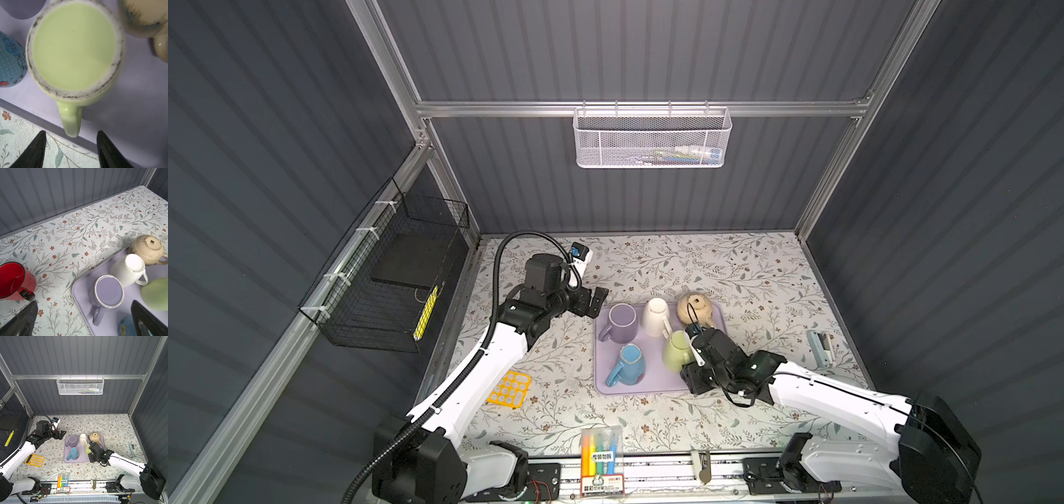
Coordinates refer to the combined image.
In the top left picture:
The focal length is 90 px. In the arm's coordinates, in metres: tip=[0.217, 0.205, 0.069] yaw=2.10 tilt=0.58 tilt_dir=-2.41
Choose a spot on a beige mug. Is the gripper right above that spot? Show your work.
Beige mug: at (160, 21)
Where the gripper would land: (75, 119)
Error right in the picture ≈ 0.095 m
Error up in the picture ≈ 0.109 m
Picture right, in the arm's axes = (cos(yaw), sin(yaw)) = (cos(2.10), sin(2.10)) = (-0.505, 0.863)
Picture up, in the arm's axes = (-sin(yaw), cos(yaw)) = (-0.863, -0.505)
Move = error right × picture right + error up × picture up = 0.095 × (-0.505, 0.863) + 0.109 × (-0.863, -0.505) = (-0.142, 0.027) m
New position = tip + move = (0.217, 0.205) + (-0.142, 0.027) = (0.075, 0.232) m
Length of the move = √((-0.142)² + 0.027²) = 0.145 m
Lined up (within 0.02 m)? 0.145 ≥ 0.02, so no
